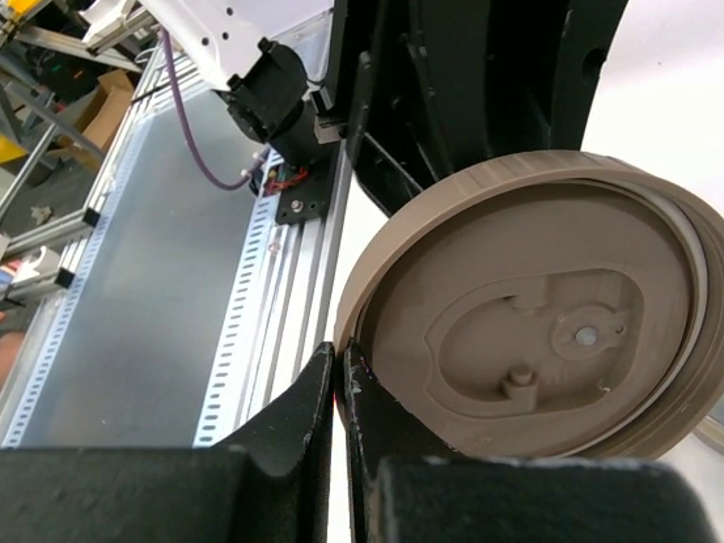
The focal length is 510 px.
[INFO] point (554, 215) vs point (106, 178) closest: Point (554, 215).
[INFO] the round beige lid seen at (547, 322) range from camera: 16 centimeters.
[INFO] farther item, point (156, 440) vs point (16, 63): Point (16, 63).
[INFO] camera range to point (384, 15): 14 centimeters.
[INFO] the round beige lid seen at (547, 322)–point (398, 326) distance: 5 centimeters.
